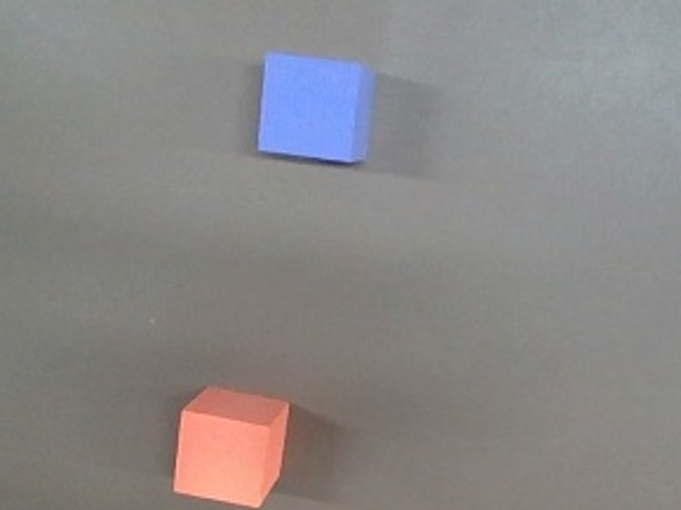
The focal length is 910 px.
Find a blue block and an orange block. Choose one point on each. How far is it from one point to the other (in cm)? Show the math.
Blue block: at (318, 102), depth ≈ 56.3 cm
Orange block: at (228, 461), depth ≈ 61.5 cm
Gap across the image ≈ 23.9 cm
Depth gap = 61.5 - 56.3 = 5.2 cm
Distance = √(gap across the image² + depth gap²) = √(23.9² + 5.2²) = 24.5 cm
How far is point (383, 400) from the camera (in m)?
0.662
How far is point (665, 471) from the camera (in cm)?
65.3
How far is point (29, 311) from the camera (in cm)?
67.4
